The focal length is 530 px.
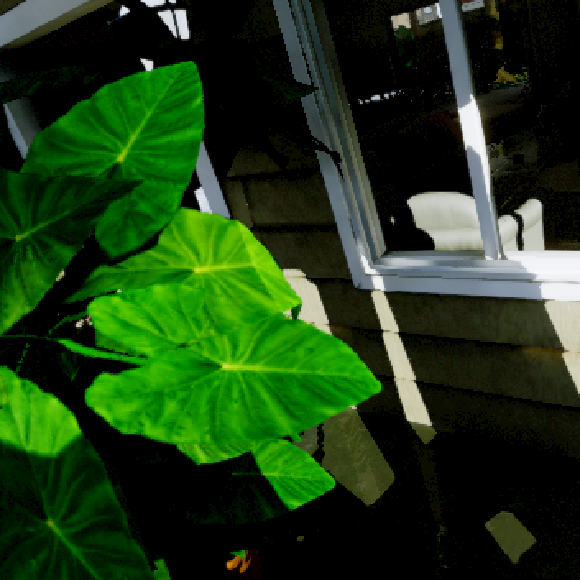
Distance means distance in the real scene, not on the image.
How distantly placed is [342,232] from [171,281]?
1.49m

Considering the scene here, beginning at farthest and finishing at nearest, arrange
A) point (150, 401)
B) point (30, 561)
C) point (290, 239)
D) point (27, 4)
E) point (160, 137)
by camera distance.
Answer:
point (27, 4) > point (290, 239) > point (160, 137) > point (150, 401) > point (30, 561)

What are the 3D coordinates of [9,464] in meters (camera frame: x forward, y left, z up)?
(0.60, 0.27, -0.17)

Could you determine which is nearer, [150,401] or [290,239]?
[150,401]

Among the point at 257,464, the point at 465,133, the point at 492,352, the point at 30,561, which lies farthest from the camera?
the point at 492,352

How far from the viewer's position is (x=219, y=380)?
71cm

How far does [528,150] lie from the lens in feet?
19.9

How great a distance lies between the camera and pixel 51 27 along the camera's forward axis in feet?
9.48

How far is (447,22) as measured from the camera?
150 cm

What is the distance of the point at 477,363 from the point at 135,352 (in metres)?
1.66

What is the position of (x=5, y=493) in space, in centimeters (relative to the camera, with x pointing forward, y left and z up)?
(59, 27, -20)

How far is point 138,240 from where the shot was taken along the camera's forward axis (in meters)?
0.72

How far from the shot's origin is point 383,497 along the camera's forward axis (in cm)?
211

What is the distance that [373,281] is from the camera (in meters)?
2.17

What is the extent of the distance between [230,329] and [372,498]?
1657 millimetres

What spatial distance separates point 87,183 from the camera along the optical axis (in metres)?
0.63

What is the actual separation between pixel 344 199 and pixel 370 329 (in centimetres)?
62

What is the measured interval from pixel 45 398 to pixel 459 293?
5.16 ft

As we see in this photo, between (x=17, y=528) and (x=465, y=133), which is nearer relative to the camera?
(x=17, y=528)

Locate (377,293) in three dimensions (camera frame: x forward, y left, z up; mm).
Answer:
(2207, -382, -10)

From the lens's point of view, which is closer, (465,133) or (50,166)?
(50,166)

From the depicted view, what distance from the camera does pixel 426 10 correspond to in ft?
193

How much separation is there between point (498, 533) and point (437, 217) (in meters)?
1.38
